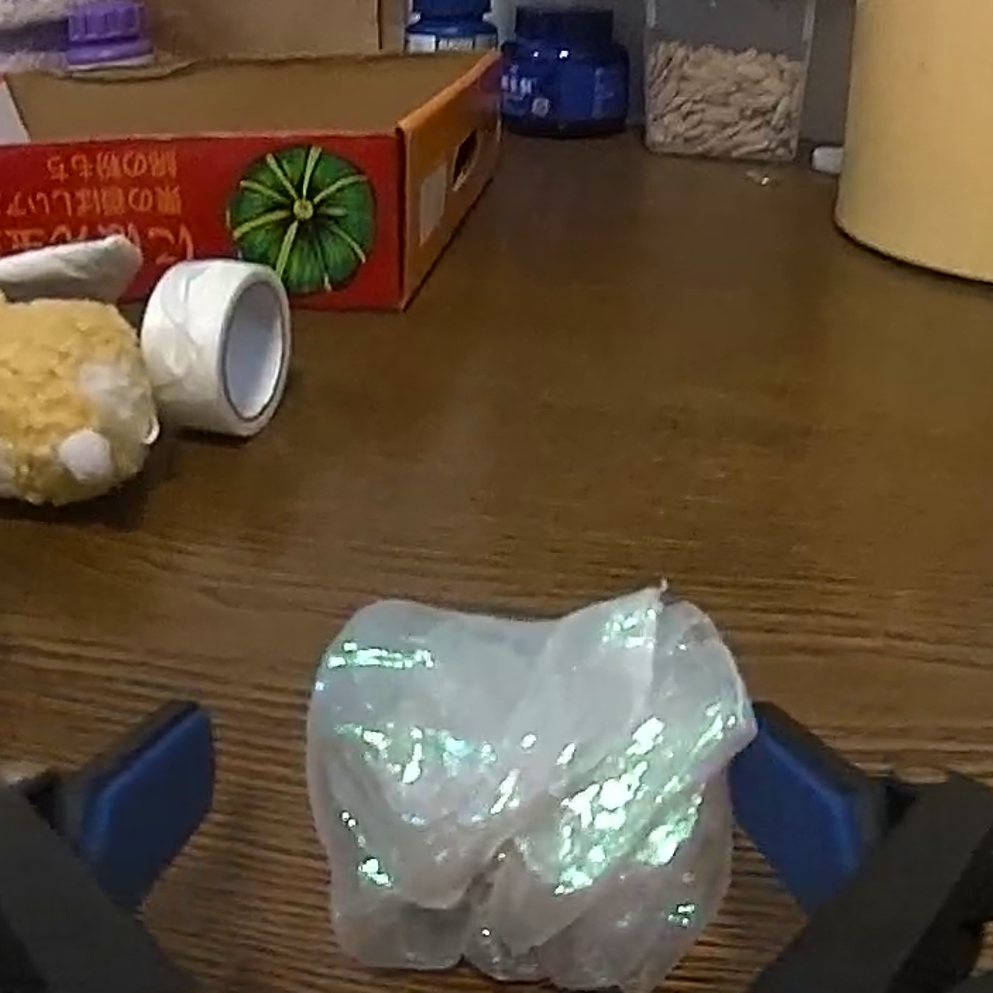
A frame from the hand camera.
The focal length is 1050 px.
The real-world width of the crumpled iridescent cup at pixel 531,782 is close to 5.7 centimetres.
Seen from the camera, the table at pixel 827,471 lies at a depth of 28.9 centimetres.
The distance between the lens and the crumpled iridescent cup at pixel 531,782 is 12.9 centimetres.
